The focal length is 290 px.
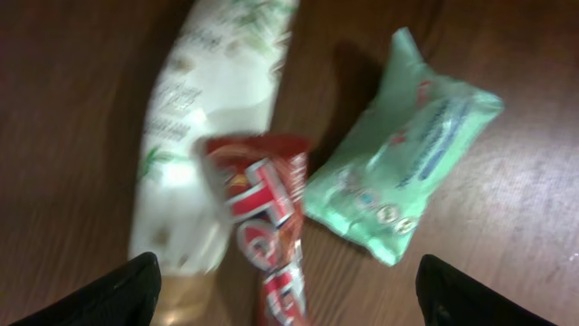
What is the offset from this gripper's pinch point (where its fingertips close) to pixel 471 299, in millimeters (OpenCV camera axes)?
(43, -3, -27)

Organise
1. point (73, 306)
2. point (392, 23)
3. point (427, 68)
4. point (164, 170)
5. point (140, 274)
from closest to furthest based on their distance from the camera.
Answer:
point (73, 306) → point (140, 274) → point (164, 170) → point (427, 68) → point (392, 23)

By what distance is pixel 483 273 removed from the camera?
0.213 m

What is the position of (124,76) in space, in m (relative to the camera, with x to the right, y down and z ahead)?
(-0.102, -0.054, 0.184)

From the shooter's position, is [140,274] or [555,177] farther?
[555,177]

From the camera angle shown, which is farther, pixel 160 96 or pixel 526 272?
pixel 526 272

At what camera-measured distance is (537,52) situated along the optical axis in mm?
208

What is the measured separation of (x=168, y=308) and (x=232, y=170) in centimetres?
7.6

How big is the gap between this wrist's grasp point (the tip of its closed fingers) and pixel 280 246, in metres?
0.061

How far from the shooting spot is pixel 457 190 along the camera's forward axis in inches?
8.19

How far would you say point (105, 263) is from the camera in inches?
7.37

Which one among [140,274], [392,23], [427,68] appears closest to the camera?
[140,274]

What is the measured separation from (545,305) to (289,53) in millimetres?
263

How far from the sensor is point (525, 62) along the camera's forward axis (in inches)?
8.18

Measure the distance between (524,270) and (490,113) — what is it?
13.1 centimetres

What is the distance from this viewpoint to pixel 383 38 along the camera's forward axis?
0.646 feet

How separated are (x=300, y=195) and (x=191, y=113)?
0.232 ft

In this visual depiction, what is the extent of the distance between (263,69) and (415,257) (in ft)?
0.541

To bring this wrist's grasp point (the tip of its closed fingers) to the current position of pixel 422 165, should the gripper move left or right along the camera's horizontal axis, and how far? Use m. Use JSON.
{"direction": "right", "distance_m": 0.075}

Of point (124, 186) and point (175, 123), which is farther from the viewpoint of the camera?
point (124, 186)

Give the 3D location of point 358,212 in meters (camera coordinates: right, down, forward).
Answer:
(0.041, 0.029, 0.169)

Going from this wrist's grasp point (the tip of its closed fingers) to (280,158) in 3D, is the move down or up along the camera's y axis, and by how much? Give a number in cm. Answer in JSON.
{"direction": "up", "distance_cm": 3.7}

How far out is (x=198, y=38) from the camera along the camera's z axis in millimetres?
143

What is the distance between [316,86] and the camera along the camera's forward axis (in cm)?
19.4

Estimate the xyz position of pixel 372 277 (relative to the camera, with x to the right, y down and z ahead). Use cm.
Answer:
(6.0, 8.1, 20.4)

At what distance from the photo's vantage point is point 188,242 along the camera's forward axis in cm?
14.9

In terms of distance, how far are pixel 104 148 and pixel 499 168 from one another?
0.889 ft
